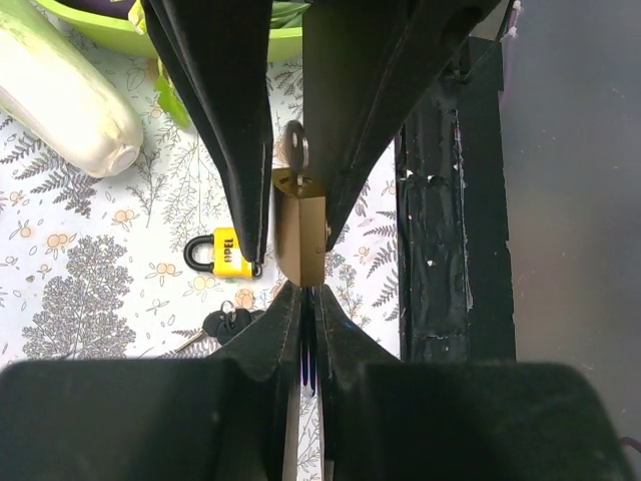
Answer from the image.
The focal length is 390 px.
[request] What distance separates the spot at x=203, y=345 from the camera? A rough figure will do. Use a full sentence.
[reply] The estimated depth of the spot at x=203, y=345 from the camera is 36 centimeters.
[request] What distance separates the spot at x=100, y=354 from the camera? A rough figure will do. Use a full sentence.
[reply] The estimated depth of the spot at x=100, y=354 from the camera is 34 centimeters.
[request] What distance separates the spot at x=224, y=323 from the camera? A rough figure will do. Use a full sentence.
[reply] The estimated depth of the spot at x=224, y=323 from the camera is 35 centimeters.
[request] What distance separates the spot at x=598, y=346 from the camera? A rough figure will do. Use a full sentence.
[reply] The estimated depth of the spot at x=598, y=346 from the camera is 44 centimeters.
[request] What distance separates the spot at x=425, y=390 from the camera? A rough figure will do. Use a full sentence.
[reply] The estimated depth of the spot at x=425, y=390 from the camera is 3 centimeters.
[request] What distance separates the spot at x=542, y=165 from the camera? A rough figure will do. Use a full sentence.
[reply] The estimated depth of the spot at x=542, y=165 from the camera is 46 centimeters.
